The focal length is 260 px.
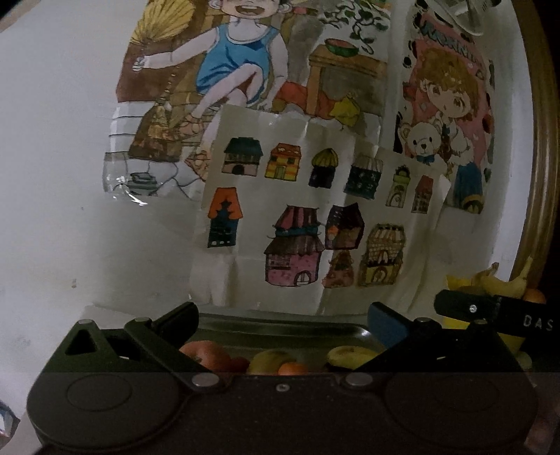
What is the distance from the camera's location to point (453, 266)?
436 mm

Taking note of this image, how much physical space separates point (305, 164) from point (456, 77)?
35.3 cm

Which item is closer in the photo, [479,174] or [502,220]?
[479,174]

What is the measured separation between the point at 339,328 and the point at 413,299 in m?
0.158

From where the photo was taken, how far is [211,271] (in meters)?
0.341

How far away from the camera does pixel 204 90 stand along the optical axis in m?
0.284

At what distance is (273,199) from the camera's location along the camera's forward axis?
0.338 metres

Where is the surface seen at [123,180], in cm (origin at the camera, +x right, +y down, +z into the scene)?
(-21.1, -8.0, 29.5)

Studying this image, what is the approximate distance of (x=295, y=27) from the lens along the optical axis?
0.277m

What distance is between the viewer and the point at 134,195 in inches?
11.96

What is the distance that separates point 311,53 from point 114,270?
0.414 meters

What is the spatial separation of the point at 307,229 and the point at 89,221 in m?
0.312

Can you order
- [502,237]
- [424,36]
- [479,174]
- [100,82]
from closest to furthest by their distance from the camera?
[100,82] → [424,36] → [479,174] → [502,237]

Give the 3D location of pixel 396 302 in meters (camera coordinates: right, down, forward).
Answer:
(0.199, 0.108, 0.423)

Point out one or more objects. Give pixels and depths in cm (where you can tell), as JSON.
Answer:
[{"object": "red apple", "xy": [207, 354], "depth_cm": 23.0}, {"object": "banana", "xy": [354, 354], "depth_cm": 31.1}, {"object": "metal tray", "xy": [280, 329], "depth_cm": 37.2}, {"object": "yellow bowl", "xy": [511, 341]}, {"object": "yellow fruit", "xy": [270, 361], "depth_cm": 26.3}]

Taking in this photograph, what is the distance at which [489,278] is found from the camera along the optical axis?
38.5 centimetres

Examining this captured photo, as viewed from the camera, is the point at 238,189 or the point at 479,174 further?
the point at 479,174

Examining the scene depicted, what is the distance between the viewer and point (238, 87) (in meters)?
0.290
